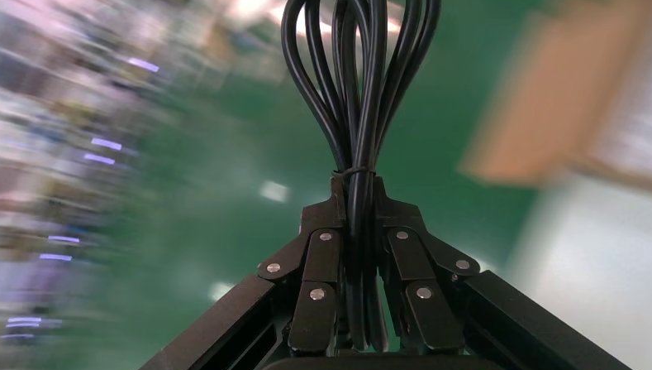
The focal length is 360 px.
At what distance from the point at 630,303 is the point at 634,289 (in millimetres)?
16

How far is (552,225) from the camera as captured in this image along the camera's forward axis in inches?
19.17

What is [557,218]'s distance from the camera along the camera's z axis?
0.48m

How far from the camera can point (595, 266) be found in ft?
1.39

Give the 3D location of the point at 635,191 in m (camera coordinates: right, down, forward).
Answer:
(0.377, 0.008, 0.425)

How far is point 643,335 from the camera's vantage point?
0.37 metres

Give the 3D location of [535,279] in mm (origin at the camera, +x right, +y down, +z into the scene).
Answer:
(284, 128, 479)

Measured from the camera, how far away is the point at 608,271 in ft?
1.36

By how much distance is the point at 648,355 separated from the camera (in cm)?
36.6

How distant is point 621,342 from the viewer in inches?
15.12

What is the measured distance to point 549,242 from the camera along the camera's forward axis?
0.48 metres
